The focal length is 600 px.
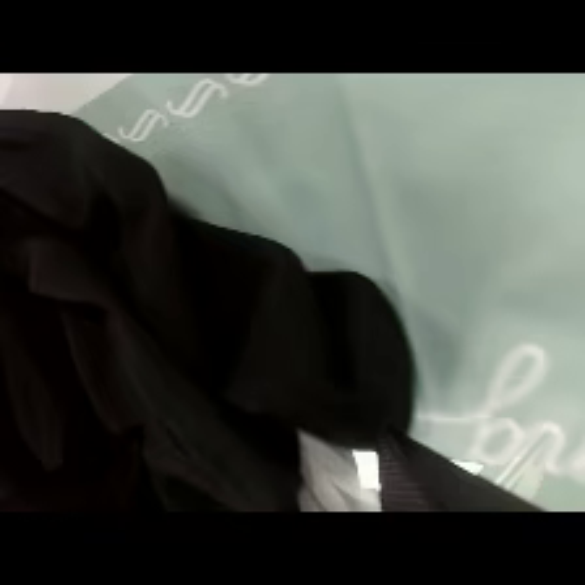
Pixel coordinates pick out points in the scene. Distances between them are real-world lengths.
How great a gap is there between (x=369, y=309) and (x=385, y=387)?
0.03 m

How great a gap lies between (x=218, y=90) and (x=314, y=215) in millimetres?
60

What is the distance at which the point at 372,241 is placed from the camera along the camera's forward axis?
0.638ft

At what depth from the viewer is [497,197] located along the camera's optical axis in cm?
16.0

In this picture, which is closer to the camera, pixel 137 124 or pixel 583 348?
pixel 583 348

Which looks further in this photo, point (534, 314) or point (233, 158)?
point (233, 158)

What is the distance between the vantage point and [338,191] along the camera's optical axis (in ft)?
0.65

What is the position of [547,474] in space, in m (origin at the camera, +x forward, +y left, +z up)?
(0.178, -0.087, -0.044)

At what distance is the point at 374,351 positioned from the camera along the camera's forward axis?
0.20 meters

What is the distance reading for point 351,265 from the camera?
204 millimetres

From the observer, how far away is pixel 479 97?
0.15 meters

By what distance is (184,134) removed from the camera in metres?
0.24

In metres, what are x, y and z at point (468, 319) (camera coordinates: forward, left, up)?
(0.179, -0.064, 0.002)

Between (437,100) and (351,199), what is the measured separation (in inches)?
1.66

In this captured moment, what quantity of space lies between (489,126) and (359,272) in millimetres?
63

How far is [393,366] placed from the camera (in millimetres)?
199

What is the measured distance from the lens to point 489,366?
0.18 meters

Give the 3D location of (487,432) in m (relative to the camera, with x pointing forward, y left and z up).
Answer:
(0.188, -0.073, -0.034)

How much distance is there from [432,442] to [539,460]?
36mm

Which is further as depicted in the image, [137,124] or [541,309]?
[137,124]
